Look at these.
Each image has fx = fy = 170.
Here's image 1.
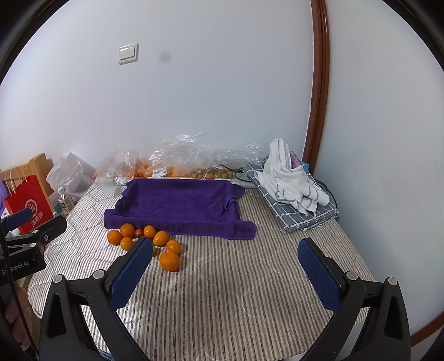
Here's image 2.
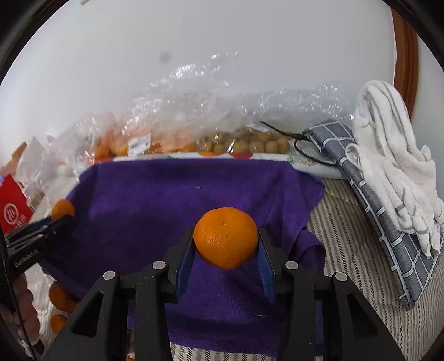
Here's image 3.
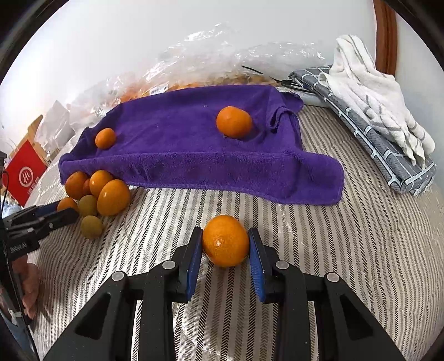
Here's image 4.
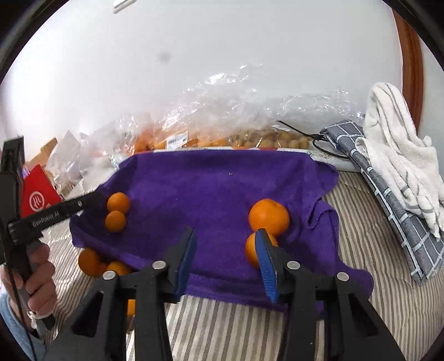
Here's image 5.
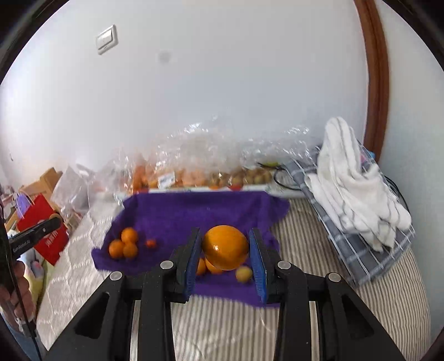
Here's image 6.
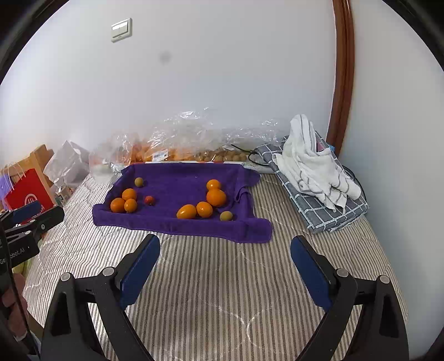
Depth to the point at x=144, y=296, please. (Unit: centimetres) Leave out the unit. 21.6
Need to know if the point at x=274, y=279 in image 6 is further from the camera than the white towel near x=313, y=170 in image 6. no
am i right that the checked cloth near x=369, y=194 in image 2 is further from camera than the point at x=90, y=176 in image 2 no
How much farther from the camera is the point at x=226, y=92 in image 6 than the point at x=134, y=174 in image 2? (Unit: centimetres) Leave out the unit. 26.6
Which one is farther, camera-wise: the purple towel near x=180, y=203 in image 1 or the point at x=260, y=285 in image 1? purple towel near x=180, y=203 in image 1
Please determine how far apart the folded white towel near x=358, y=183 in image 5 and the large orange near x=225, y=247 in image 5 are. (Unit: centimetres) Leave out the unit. 25.1
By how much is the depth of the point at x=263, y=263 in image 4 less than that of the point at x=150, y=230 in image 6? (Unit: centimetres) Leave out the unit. 23.2
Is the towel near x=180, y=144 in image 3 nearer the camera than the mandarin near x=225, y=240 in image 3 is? no
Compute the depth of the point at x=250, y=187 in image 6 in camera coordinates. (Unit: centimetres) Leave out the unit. 44.3
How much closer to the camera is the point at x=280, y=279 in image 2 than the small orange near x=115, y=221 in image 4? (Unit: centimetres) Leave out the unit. 12.5
